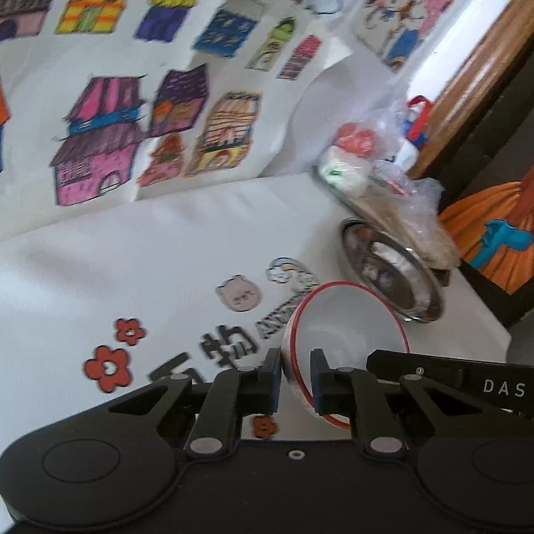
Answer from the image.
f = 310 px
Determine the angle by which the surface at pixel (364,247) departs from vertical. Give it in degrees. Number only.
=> 63
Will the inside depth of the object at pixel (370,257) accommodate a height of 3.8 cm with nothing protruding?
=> no
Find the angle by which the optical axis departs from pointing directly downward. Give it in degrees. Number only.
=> 51
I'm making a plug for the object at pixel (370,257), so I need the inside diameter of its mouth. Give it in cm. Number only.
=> 14.5
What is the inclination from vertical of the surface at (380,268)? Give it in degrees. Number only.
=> 82
